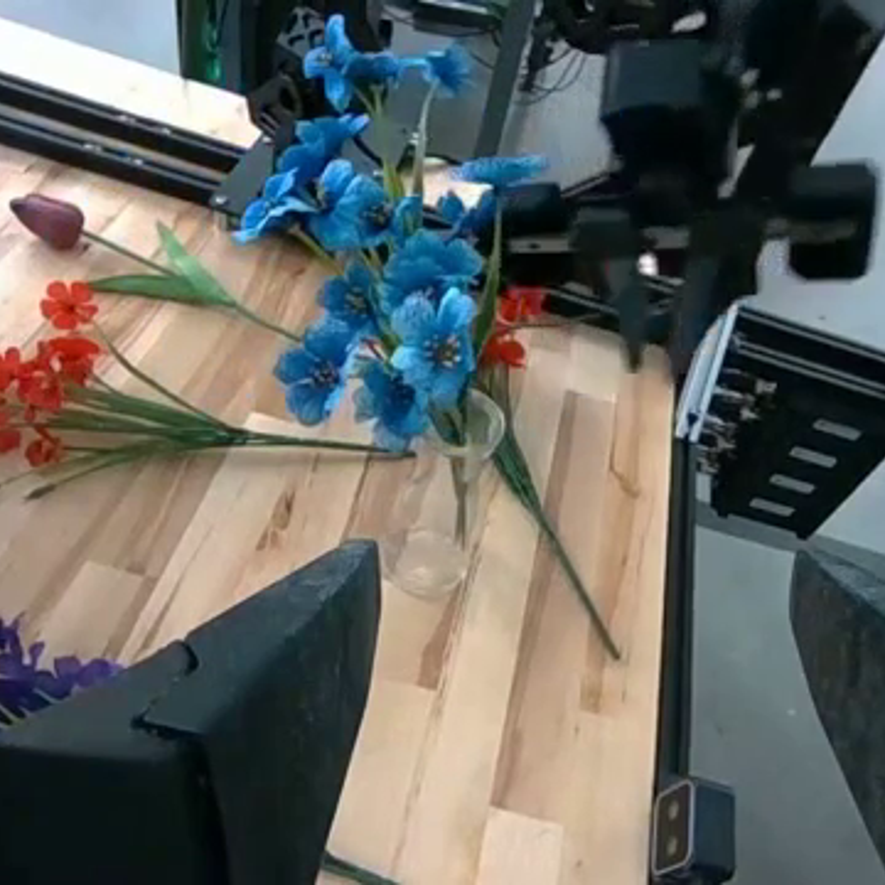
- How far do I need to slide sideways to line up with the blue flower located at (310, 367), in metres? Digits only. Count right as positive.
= -0.082
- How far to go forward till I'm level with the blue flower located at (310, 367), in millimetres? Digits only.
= 159
